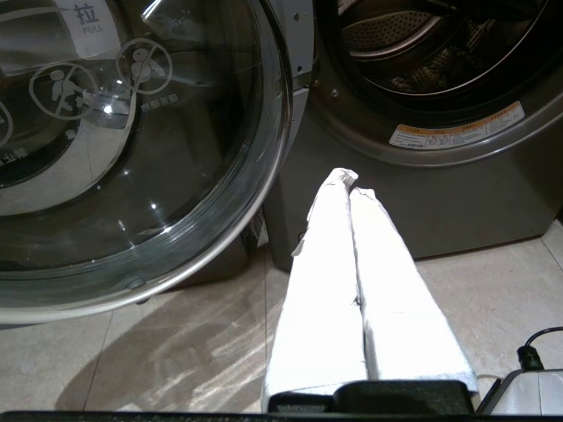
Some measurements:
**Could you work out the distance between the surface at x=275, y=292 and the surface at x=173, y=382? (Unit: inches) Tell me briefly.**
About 10.2 inches apart.

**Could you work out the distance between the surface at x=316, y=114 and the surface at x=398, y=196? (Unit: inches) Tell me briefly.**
About 8.9 inches apart.

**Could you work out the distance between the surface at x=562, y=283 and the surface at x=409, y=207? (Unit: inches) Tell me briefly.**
About 15.3 inches apart.

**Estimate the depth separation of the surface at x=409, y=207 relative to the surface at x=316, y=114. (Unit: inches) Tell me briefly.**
by 5.1 inches

